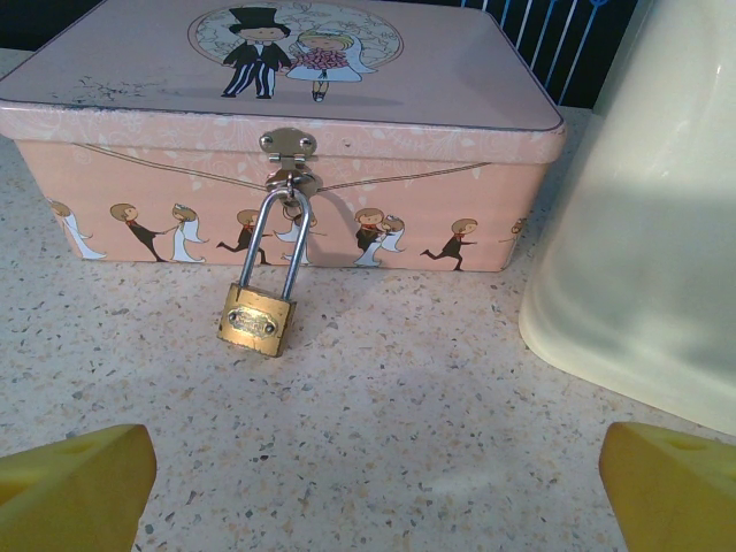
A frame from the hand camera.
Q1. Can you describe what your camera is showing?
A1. A pink tin box decorated with cartoon brides and grooms sits on a speckled surface, held shut by a brass padlock, with a pale translucent container to the right and yellow gripper fingers at the bottom corners.

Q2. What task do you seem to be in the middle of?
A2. I seem to be reaching toward a locked tin box, perhaps to handle its padlock.

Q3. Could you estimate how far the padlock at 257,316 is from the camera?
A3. The depth is 7.7 inches.

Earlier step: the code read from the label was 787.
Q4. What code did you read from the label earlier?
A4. 787

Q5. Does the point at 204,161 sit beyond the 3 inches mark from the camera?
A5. yep

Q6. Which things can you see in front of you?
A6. Pink tin box, padlock, pale container, speckled surface, yellow gripper fingers

